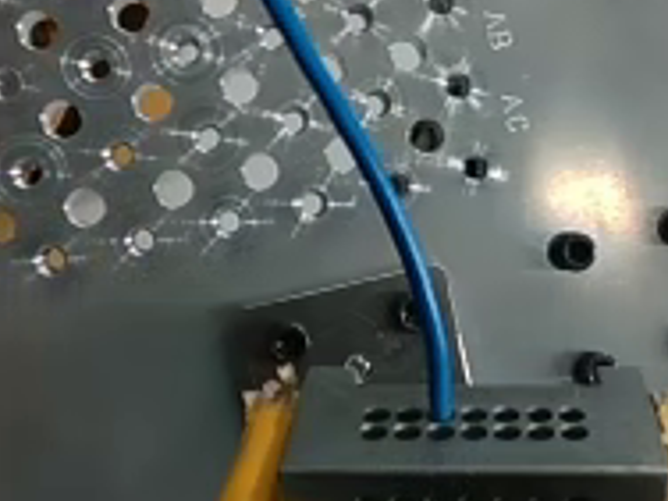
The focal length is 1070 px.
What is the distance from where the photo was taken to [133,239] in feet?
0.830

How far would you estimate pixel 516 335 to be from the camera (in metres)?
0.259

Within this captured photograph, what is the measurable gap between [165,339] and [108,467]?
3.2cm

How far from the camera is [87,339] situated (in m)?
0.253

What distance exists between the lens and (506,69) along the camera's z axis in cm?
25.6

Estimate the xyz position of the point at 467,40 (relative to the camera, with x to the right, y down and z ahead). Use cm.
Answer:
(3.2, -5.0, 25.5)

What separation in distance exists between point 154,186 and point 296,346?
0.160 feet

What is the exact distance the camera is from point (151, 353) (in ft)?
0.832

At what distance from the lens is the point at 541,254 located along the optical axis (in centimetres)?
25.9

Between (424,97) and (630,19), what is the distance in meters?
0.055

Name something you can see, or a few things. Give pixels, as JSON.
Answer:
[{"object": "blue cable", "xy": [364, 151]}, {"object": "connector", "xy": [477, 445]}]

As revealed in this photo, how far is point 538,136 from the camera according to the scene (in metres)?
0.257

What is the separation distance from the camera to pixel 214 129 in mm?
254

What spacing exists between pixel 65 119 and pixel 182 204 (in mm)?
32

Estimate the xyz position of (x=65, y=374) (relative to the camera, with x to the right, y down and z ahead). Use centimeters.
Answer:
(-6.1, 2.9, 25.3)
